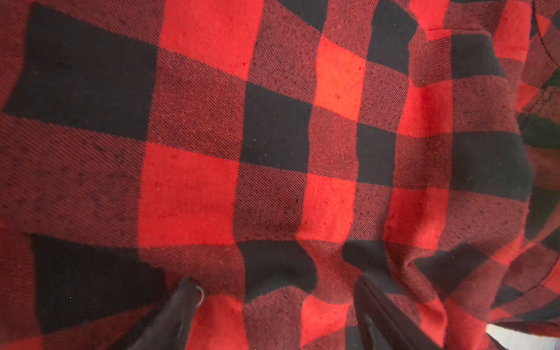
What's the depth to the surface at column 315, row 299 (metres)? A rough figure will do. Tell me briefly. From the viewpoint of this photo, the surface at column 315, row 299 is 0.11 m away.
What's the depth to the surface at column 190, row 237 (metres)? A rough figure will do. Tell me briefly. From the viewpoint of this photo, the surface at column 190, row 237 is 0.09 m away.
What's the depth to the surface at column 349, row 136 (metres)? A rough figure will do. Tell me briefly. From the viewpoint of this photo, the surface at column 349, row 136 is 0.12 m away.
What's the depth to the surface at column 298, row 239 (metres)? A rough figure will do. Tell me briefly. From the viewpoint of this photo, the surface at column 298, row 239 is 0.11 m away.
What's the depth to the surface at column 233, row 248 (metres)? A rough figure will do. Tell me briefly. From the viewpoint of this photo, the surface at column 233, row 248 is 0.10 m away.
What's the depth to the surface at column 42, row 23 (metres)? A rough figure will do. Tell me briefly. From the viewpoint of this photo, the surface at column 42, row 23 is 0.07 m away.
